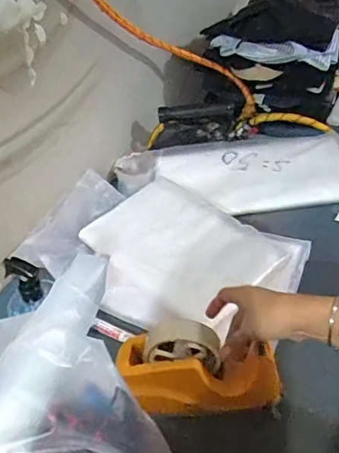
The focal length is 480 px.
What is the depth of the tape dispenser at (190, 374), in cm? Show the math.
Endpoints: (120, 374), (279, 374)
Actual size ~ 19.0 cm
Size in pixels = 279 - 120 = 159 px
Distance = focal length * actual size / size in pixels = 480 * 19.0 / 159 = 57.4 cm
